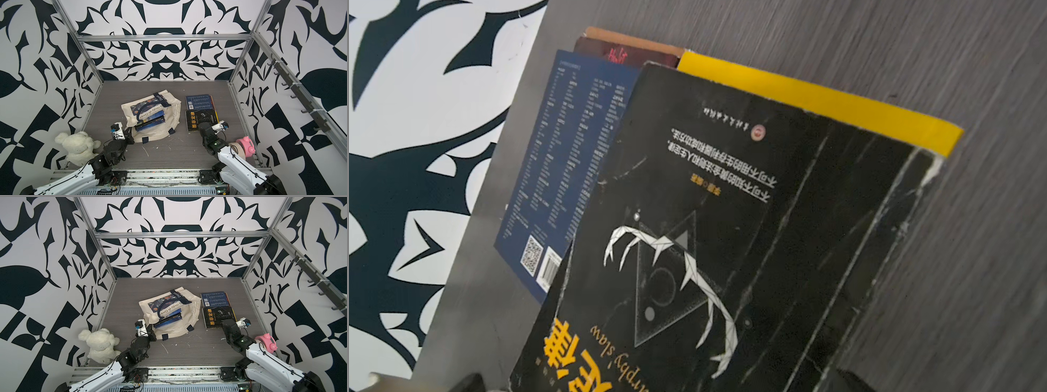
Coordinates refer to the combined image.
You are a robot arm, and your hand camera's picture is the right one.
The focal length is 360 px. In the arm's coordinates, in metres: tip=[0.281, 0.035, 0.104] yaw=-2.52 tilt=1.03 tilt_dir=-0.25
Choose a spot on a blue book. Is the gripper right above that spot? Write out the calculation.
Blue book: at (566, 173)
Going straight down, the gripper lands at: (769, 362)
Gap right in the picture ≈ -0.182 m
Gap up in the picture ≈ 0.105 m
Picture right, in the arm's axes = (cos(yaw), sin(yaw)) = (cos(-2.52), sin(-2.52)) = (-0.813, -0.582)
Picture up, in the arm's axes = (-sin(yaw), cos(yaw)) = (0.582, -0.813)
Move = gap right × picture right + gap up × picture up = -0.182 × (-0.813, -0.582) + 0.105 × (0.582, -0.813) = (0.209, 0.021) m
Target = tip + move = (0.281, 0.035) + (0.209, 0.021) = (0.490, 0.056) m
Length of the move = √(0.209² + 0.021²) = 0.210 m
Lined up (within 0.02 m)? 0.210 ≥ 0.02, so no
